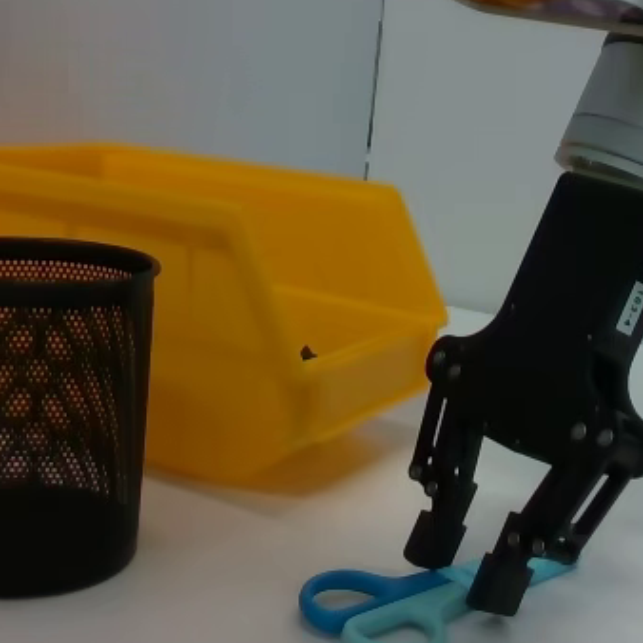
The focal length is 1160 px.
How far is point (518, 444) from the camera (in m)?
0.372
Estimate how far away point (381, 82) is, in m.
0.910
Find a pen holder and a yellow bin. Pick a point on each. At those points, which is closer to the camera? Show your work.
Pen holder: at (27, 330), depth: about 36.1 cm
Yellow bin: at (286, 263), depth: about 59.3 cm
Comparison: 36.1 < 59.3
Closer: pen holder
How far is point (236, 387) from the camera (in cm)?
46.5
